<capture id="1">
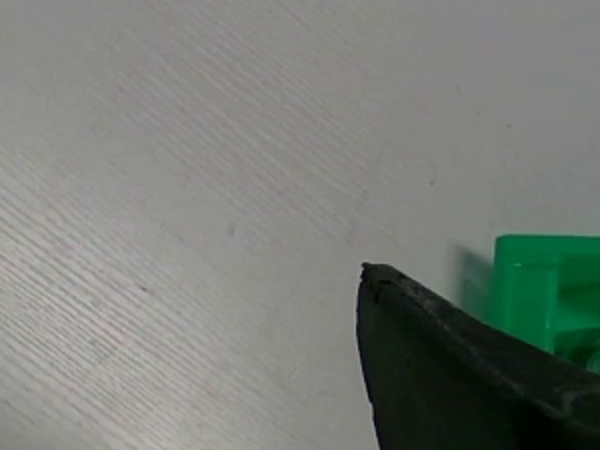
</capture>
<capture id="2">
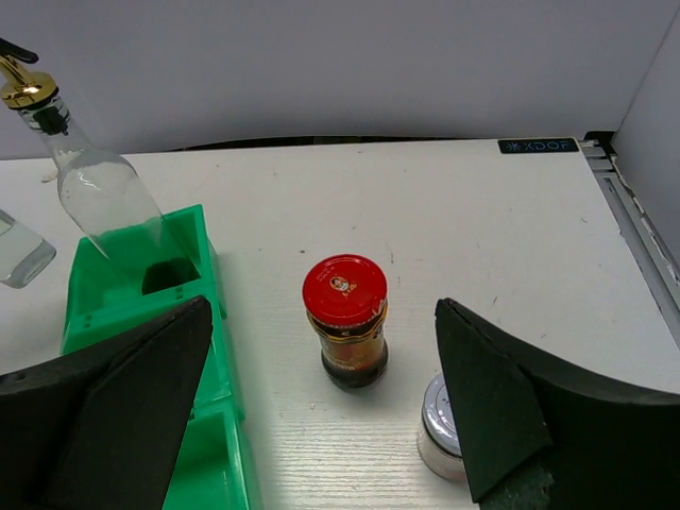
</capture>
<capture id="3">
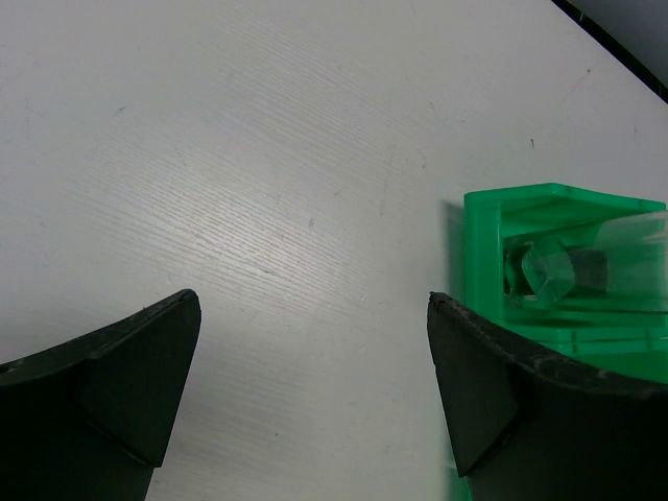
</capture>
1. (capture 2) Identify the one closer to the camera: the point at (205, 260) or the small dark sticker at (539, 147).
The point at (205, 260).
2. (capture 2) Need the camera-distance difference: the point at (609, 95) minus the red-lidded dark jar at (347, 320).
0.271 metres.
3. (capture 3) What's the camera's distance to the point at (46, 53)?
0.263 metres.
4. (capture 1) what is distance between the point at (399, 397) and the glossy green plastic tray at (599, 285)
0.324 metres.
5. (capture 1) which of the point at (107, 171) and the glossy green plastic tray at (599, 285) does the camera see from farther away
The glossy green plastic tray at (599, 285).
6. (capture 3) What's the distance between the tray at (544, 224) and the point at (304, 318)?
0.251 metres.
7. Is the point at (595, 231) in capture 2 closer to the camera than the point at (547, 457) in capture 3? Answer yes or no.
No.
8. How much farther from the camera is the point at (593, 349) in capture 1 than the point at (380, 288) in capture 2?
0.097 metres.
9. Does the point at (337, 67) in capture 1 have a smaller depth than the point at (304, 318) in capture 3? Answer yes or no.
No.
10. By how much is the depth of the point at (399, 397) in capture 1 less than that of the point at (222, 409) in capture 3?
0.158 metres.
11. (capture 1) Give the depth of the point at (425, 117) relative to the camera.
0.440 metres.
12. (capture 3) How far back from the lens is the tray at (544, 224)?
0.391 metres.
